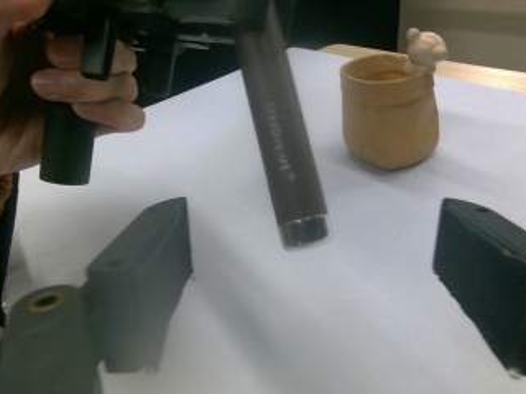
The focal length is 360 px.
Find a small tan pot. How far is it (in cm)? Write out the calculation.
Location: (388, 112)
Endpoints: (342, 113), (435, 109)
Size in the image = sqrt((435 - 342)^2 + (113 - 109)^2) = 93 px
True size ≈ 7.6 cm
Depth = focal length * true size / size in the image = 360 * 7.6 / 93 = 29.4 cm
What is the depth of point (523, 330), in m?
0.068
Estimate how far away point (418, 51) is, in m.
0.266
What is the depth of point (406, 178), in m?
0.298
